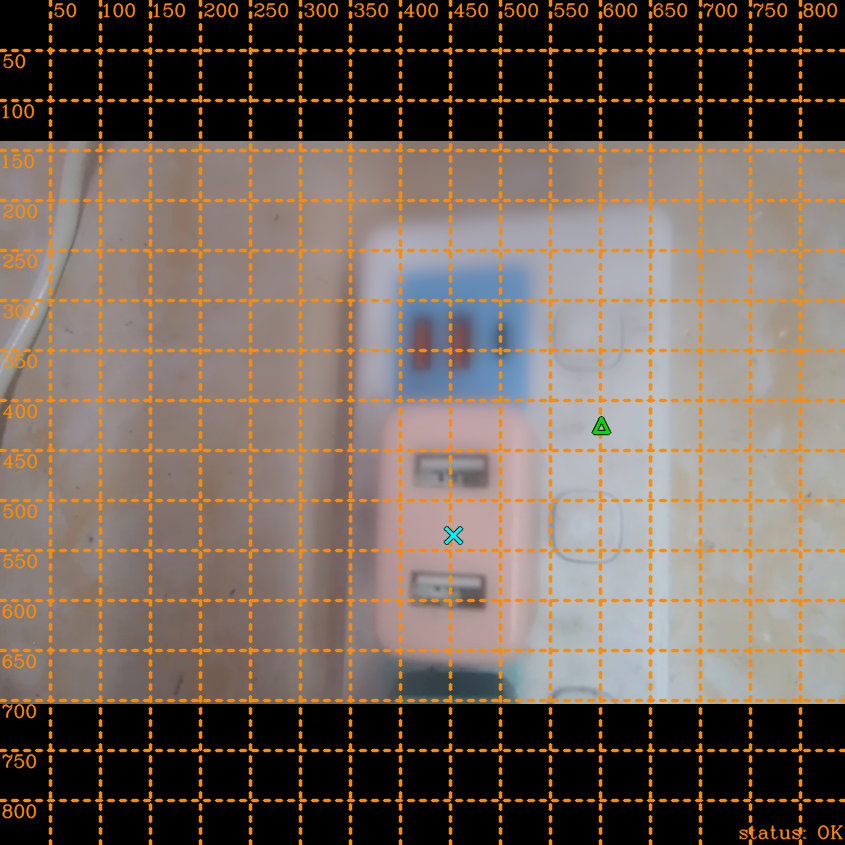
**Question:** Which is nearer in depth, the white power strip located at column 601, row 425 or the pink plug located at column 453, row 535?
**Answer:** The pink plug.

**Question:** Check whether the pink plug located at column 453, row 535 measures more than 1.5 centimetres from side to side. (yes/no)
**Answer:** Yes.

